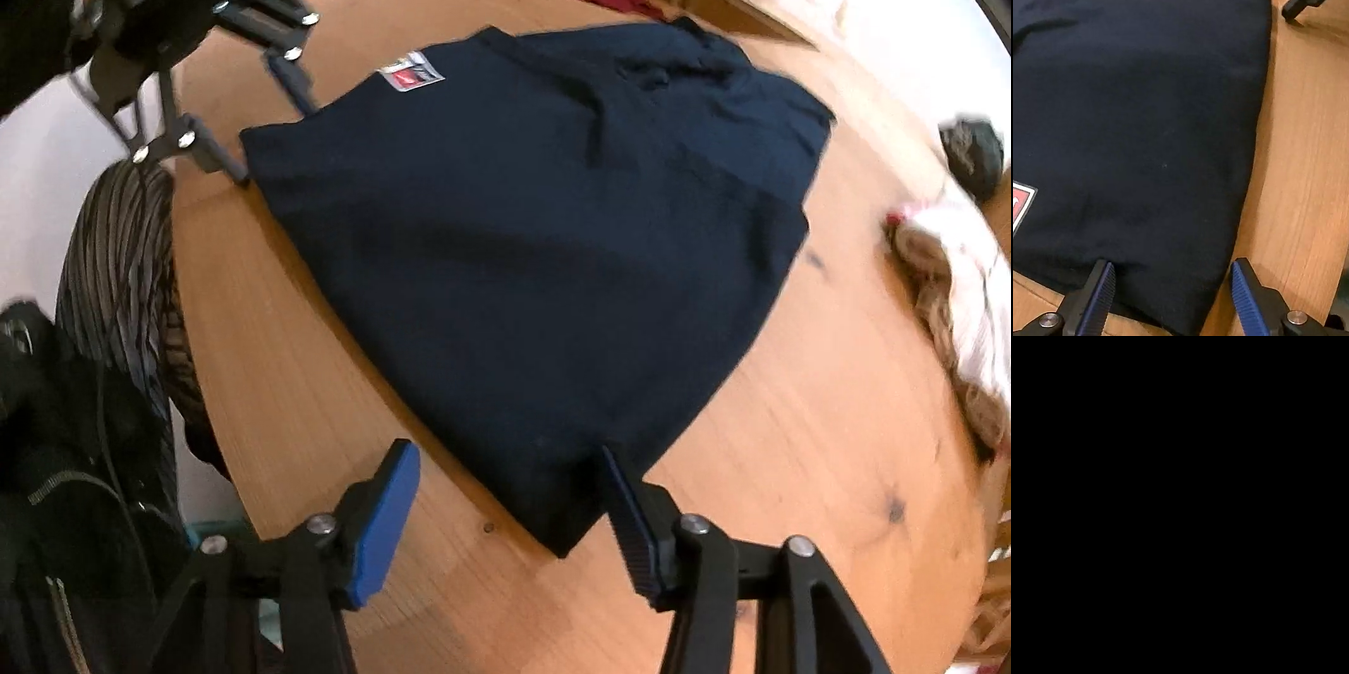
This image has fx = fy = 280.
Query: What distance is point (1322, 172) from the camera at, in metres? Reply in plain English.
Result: About 0.126 m.
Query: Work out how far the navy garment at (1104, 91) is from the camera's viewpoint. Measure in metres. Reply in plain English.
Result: 0.133 m, roughly.
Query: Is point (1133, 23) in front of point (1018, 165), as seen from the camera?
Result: no
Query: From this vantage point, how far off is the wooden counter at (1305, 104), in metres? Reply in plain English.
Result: 0.138 m from the camera.
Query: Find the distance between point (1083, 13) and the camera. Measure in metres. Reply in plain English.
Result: Point (1083, 13) sits about 0.157 m away.
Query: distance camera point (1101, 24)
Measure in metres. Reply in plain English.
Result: 0.151 m from the camera.
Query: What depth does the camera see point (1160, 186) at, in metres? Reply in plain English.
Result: Around 0.118 m.
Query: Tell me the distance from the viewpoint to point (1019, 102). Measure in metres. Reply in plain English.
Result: That's 0.134 m.
